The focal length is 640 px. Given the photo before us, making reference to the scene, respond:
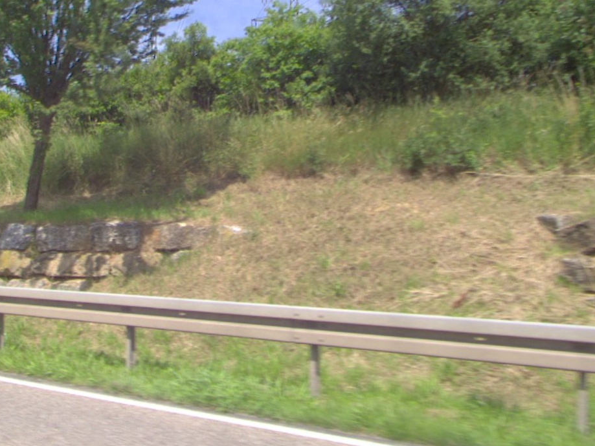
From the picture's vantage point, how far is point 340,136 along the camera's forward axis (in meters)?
11.5

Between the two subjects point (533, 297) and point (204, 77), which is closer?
point (533, 297)

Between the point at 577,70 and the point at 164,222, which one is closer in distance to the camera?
the point at 164,222

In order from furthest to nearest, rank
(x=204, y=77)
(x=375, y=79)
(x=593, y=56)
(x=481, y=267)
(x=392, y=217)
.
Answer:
(x=204, y=77), (x=375, y=79), (x=593, y=56), (x=392, y=217), (x=481, y=267)

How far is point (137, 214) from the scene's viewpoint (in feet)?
33.6

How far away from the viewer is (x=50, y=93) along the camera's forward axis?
34.1 feet

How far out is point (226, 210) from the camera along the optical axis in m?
10.5

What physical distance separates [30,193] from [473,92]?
26.7ft

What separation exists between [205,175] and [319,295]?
446 centimetres

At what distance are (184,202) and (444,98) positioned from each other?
4.91 meters

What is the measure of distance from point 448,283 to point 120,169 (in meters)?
7.67

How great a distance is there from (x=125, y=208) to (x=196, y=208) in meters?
1.20

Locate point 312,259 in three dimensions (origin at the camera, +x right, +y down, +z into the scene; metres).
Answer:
(0.18, 0.49, 8.93)

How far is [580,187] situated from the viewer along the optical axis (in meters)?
9.09

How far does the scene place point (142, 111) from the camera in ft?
48.3

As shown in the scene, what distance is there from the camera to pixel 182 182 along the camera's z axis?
38.8 ft

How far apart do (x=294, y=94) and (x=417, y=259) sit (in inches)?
234

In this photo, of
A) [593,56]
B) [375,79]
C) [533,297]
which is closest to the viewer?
[533,297]

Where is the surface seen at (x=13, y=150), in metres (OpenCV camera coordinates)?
(-6.72, -1.65, 14.19)

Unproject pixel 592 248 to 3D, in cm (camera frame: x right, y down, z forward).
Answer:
(306, 25, 734)

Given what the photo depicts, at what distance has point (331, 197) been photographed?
10.2m

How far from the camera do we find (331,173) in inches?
424
